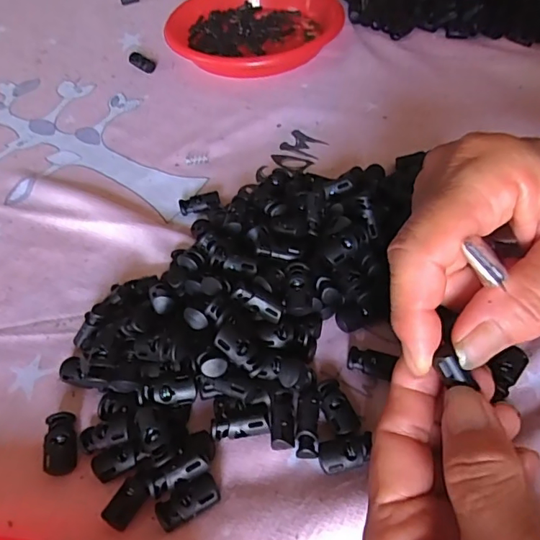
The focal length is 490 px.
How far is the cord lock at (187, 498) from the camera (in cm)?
21.1
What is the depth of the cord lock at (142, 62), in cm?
45.7
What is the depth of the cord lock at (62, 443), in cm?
23.3
